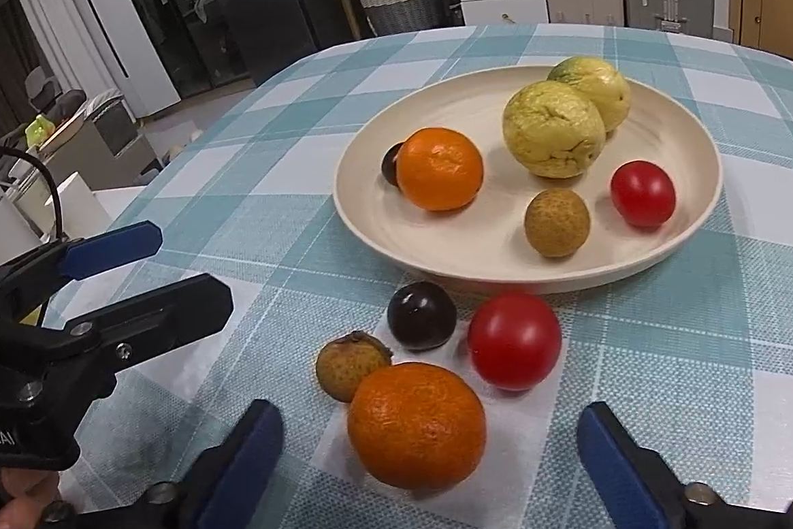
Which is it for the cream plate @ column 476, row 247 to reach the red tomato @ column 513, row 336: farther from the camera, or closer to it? closer
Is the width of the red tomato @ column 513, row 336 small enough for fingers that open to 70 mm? yes
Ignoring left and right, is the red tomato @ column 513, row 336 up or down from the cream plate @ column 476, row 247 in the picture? down
